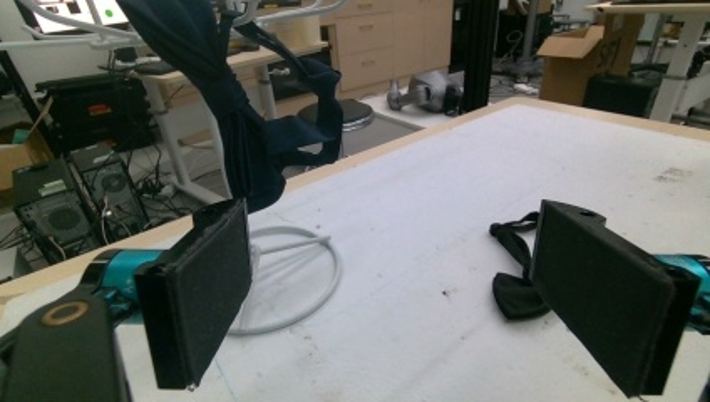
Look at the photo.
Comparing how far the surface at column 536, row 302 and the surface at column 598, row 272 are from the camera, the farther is the surface at column 536, row 302.
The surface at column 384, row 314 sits 0.282 m from the camera.
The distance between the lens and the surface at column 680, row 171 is 0.436 m.
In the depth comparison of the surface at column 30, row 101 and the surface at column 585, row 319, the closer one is the surface at column 585, row 319.
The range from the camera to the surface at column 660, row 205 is 0.381 m.
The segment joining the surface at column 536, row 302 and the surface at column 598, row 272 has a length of 0.218 m.
